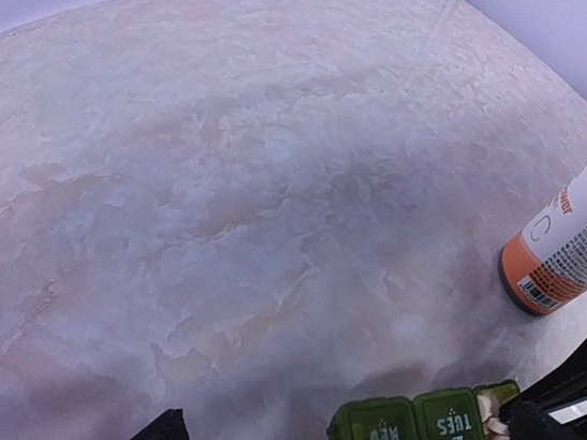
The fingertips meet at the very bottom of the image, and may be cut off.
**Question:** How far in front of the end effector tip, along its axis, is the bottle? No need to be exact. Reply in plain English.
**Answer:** Looks like 8 cm.

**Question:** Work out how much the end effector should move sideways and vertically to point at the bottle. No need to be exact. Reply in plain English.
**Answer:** Roughly 11 cm to the right and 2 cm up.

